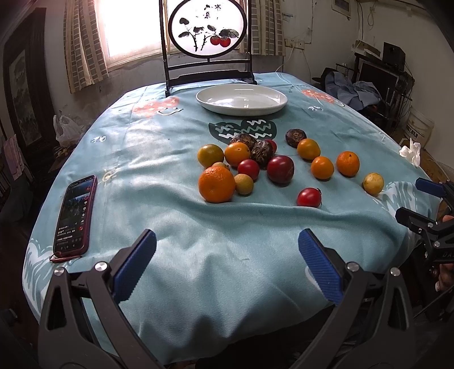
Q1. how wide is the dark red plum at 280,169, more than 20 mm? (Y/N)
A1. Y.

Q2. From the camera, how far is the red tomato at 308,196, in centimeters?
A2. 19.6 cm.

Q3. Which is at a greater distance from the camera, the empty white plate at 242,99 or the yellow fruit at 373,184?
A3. The empty white plate.

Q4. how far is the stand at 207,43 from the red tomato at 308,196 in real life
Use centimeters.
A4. 66.8 cm.

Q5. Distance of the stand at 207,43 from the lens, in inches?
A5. 20.6 in.

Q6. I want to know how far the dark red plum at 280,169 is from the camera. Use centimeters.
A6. 22.5 cm.

